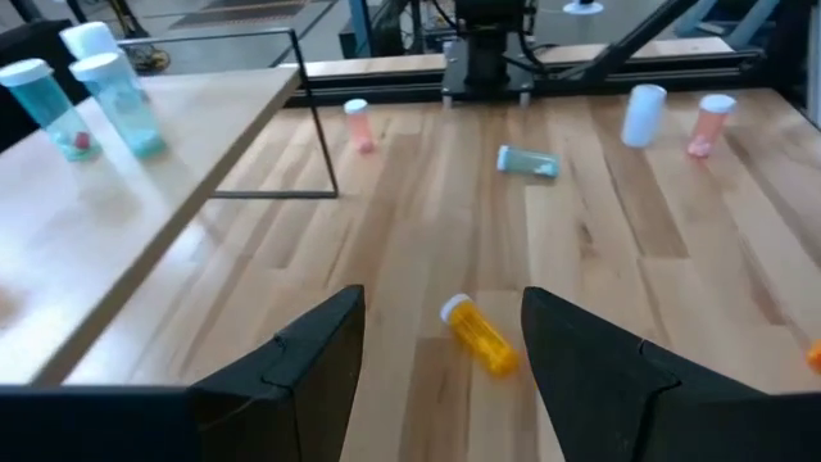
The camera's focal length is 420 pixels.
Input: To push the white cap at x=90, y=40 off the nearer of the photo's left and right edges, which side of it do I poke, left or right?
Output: right
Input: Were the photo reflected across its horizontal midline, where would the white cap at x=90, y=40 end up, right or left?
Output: left
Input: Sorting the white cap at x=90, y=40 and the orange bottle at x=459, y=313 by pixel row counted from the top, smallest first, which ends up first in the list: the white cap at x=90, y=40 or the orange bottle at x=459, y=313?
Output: the white cap
